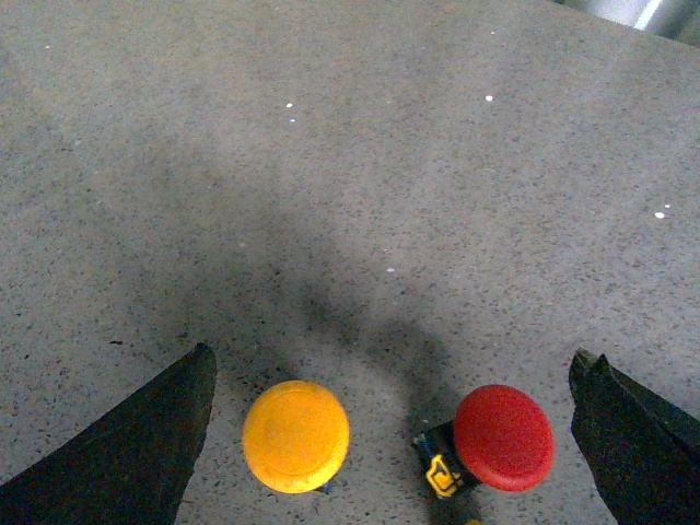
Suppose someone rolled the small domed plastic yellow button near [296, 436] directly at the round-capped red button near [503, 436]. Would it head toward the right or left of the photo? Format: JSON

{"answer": "right"}

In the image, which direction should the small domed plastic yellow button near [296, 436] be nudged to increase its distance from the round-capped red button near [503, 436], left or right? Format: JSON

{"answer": "left"}

